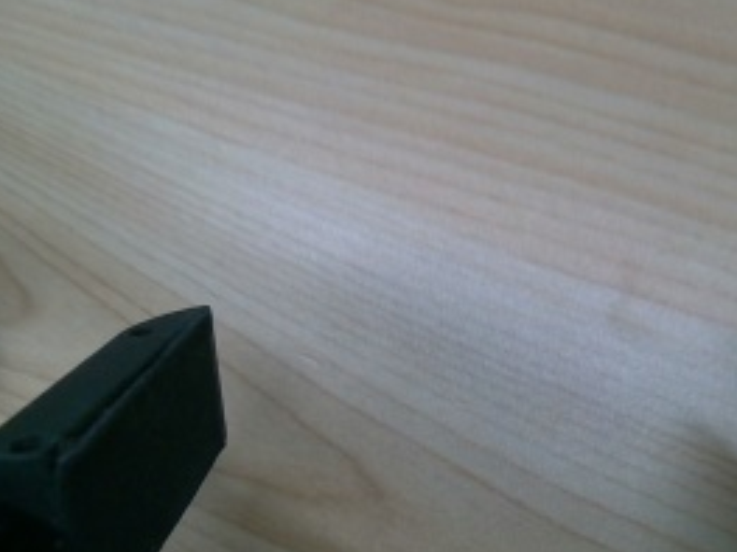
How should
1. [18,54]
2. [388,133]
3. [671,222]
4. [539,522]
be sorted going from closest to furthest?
[539,522] < [671,222] < [388,133] < [18,54]

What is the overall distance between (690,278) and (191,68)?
129mm

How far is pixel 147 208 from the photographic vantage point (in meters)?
0.139

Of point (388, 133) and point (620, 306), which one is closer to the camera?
point (620, 306)

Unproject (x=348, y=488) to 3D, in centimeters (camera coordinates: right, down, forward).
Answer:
(-0.3, 3.6, 10.2)

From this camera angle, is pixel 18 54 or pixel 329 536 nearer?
pixel 329 536

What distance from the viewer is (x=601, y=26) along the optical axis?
153 millimetres

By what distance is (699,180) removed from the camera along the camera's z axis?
12.5 cm

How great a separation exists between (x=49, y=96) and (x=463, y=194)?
10.7 centimetres

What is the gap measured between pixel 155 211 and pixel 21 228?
2.9 centimetres

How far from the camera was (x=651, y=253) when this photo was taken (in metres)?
0.118

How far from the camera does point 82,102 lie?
0.520 ft

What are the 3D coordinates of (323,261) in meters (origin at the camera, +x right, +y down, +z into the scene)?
(-0.009, -0.003, 0.126)

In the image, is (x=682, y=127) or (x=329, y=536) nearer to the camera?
(x=329, y=536)

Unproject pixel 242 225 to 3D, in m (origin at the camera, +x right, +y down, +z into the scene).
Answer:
(-0.026, -0.011, 0.133)

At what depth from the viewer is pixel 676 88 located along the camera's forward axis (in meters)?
0.139

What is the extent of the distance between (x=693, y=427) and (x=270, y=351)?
0.255ft

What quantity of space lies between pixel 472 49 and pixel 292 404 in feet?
0.327

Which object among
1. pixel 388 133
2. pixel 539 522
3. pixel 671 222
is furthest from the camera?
pixel 388 133

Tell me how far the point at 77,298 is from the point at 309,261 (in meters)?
0.047

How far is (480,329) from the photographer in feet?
0.374

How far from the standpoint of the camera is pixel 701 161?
12.8 centimetres

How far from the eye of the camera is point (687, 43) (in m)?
0.147
